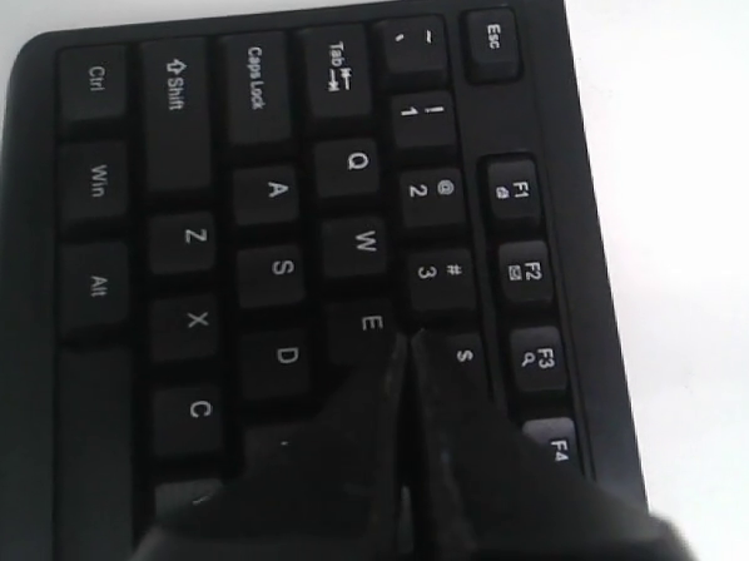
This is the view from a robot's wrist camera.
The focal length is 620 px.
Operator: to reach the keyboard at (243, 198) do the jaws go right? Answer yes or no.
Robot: No
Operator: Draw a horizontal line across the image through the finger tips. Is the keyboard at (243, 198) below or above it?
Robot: Above
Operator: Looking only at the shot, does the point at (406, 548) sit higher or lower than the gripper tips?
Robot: Lower
